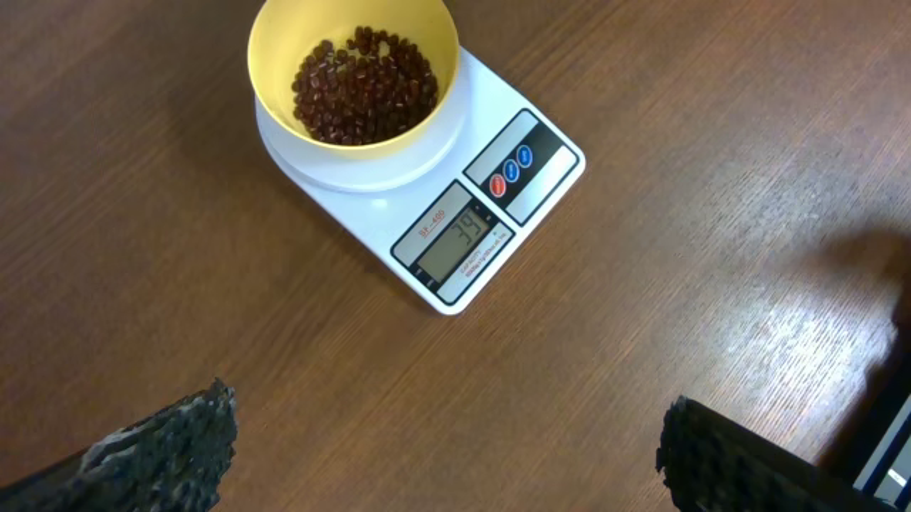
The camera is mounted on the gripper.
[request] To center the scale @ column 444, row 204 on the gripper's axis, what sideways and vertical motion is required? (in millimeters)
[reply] 7 mm left and 33 mm down
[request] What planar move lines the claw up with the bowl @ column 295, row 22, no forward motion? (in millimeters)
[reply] 99 mm left and 78 mm up
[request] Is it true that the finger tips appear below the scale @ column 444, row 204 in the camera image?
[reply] yes
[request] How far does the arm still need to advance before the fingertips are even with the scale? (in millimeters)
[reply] 224 mm
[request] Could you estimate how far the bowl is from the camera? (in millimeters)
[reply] 283 mm
